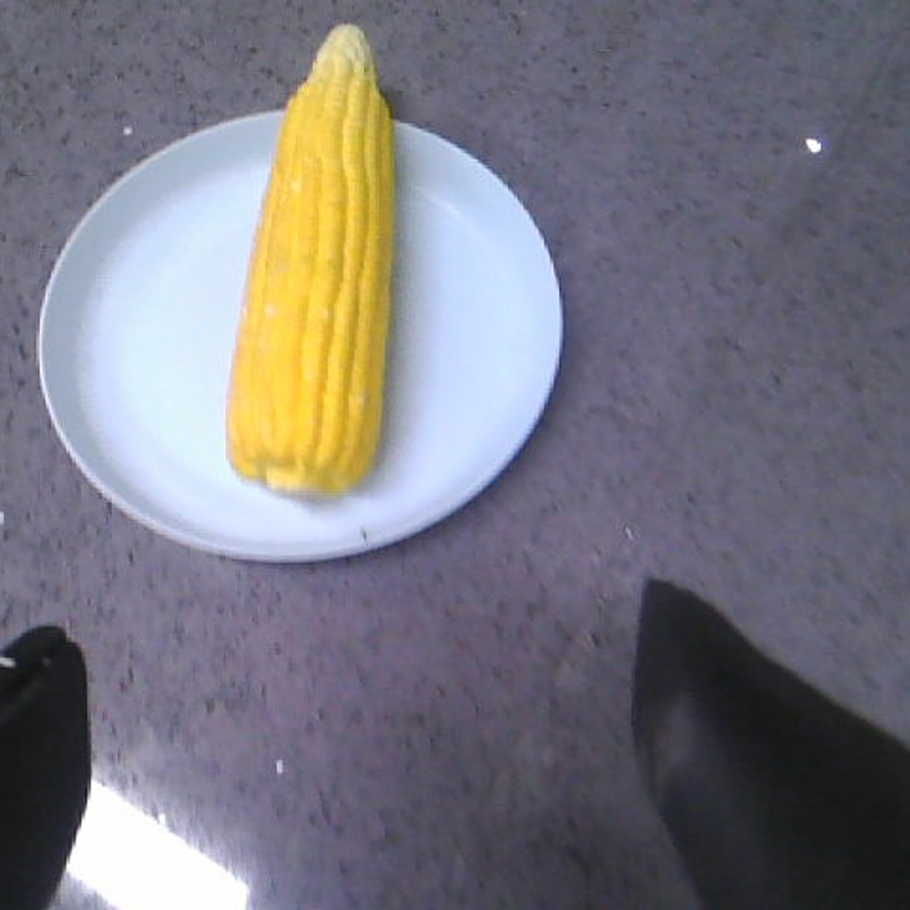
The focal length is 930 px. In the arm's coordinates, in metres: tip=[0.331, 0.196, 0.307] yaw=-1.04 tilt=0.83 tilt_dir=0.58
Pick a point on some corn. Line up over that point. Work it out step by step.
Corn: at (319, 275)
Going straight down, the gripper lands at: (407, 817)
Offset right in the picture ≈ -0.020 m
Offset up in the picture ≈ 0.159 m
Picture right, in the arm's axes = (cos(yaw), sin(yaw)) = (cos(-1.04), sin(-1.04)) = (0.506, -0.862)
Picture up, in the arm's axes = (-sin(yaw), cos(yaw)) = (0.862, 0.506)
Move = offset right · picture right + offset up · picture up = -0.020 · (0.506, -0.862) + 0.159 · (0.862, 0.506) = (0.127, 0.098) m
Target = tip + move = (0.331, 0.196) + (0.127, 0.098) = (0.458, 0.294) m
Length of the move = √(0.127² + 0.098²) = 0.160 m
Lined up before the move (within 0.02 m)? 0.160 ≥ 0.02, so no
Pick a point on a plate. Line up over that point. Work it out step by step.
Plate: at (129, 363)
Going straight down, the gripper lands at: (407, 817)
Offset right in the picture ≈ -0.096 m
Offset up in the picture ≈ 0.156 m
Picture right, in the arm's axes = (cos(yaw), sin(yaw)) = (cos(-1.04), sin(-1.04)) = (0.506, -0.862)
Picture up, in the arm's axes = (-sin(yaw), cos(yaw)) = (0.862, 0.506)
Move = offset right · picture right + offset up · picture up = -0.096 · (0.506, -0.862) + 0.156 · (0.862, 0.506) = (0.086, 0.162) m
Target = tip + move = (0.331, 0.196) + (0.086, 0.162) = (0.417, 0.358) m
Length of the move = √(0.086² + 0.162²) = 0.183 m
Lined up before the move (within 0.02 m)? 0.183 ≥ 0.02, so no
